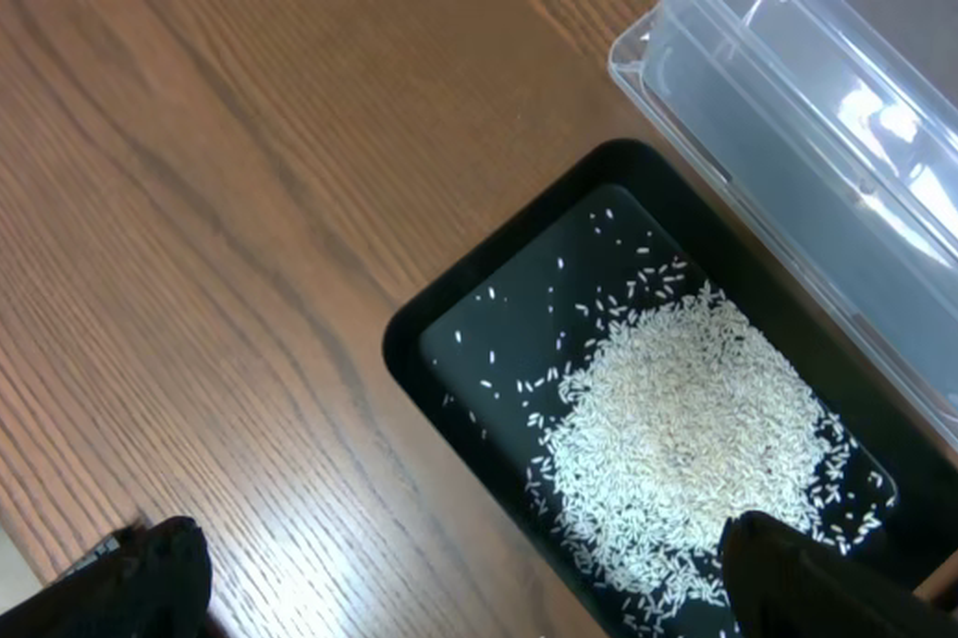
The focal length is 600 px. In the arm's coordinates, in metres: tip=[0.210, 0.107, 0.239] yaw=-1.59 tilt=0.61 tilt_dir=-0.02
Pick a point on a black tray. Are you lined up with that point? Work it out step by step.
Black tray: pixel (618, 206)
Spot straight below the gripper: (458, 460)
Gap right in the picture: about 0.094 m
Gap up in the picture: about 0.150 m
Picture right, in the arm's axes = (cos(yaw), sin(yaw)) = (cos(-1.59), sin(-1.59)) = (-0.019, -1.000)
Picture up, in the arm's axes = (-sin(yaw), cos(yaw)) = (1.000, -0.019)
Move = gap right * picture right + gap up * picture up = 0.094 * (-0.019, -1.000) + 0.150 * (1.000, -0.019) = (0.148, -0.097) m
Goal = tip + move = (0.210, 0.107) + (0.148, -0.097) = (0.358, 0.010) m
Distance to move = sqrt(0.148^2 + (-0.097)^2) = 0.177 m
Lined up (within 0.02 m)? 0.177 >= 0.02, so no
